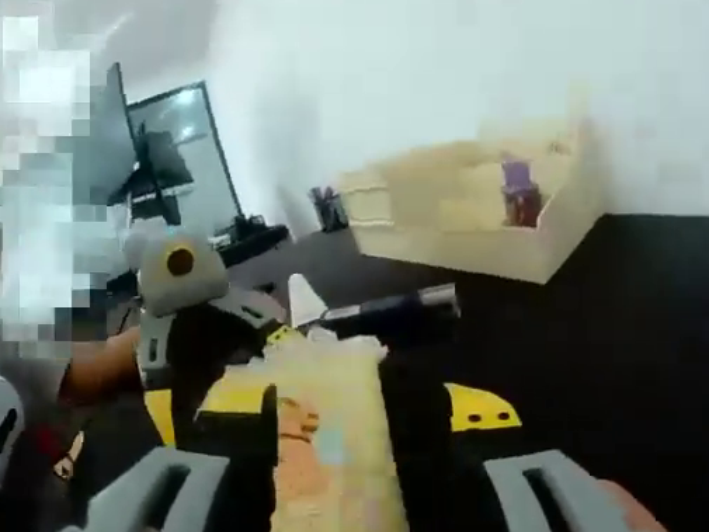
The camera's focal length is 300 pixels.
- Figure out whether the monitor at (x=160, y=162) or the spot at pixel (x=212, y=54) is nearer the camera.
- The monitor at (x=160, y=162)
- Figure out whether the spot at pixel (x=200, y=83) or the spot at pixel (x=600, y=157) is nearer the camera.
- The spot at pixel (x=600, y=157)
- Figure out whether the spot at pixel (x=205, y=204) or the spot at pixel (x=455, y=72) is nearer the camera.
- The spot at pixel (x=455, y=72)
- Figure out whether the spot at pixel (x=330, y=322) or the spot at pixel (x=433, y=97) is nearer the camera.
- The spot at pixel (x=330, y=322)
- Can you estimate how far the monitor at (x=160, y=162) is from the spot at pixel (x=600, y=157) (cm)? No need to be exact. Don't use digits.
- One hundred fifty-eight centimetres
